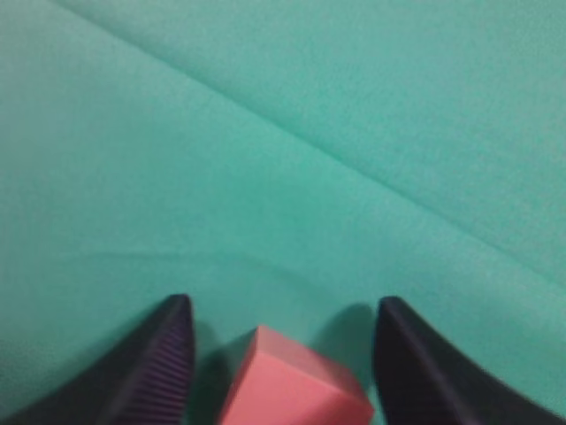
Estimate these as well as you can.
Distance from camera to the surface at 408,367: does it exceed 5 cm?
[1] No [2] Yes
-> 2
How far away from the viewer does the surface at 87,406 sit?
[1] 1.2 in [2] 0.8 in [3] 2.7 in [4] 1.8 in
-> 3
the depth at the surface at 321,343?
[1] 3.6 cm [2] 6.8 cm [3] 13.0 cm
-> 3
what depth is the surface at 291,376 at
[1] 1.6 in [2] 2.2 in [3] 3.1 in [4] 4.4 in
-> 4
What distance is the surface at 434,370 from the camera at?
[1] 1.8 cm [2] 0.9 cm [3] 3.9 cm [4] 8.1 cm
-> 4
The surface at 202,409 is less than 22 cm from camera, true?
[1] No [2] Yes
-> 2
